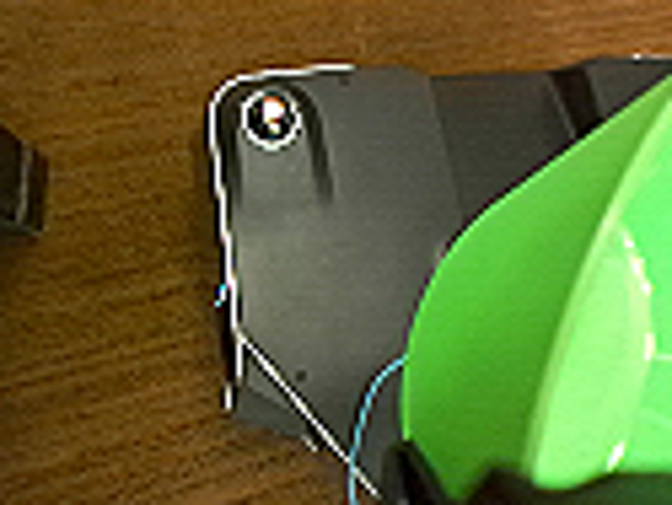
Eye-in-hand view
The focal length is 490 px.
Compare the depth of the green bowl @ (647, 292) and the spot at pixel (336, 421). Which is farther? spot at pixel (336, 421)
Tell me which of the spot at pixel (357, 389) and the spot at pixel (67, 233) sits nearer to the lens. spot at pixel (357, 389)
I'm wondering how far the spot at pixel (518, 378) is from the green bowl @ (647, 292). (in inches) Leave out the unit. 4.2
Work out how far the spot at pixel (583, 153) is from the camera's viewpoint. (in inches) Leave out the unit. 4.8
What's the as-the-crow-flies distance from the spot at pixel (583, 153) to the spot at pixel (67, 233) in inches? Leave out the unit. 24.9
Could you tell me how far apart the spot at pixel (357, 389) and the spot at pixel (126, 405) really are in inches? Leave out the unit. 16.0
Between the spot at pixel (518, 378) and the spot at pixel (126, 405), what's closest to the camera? spot at pixel (518, 378)
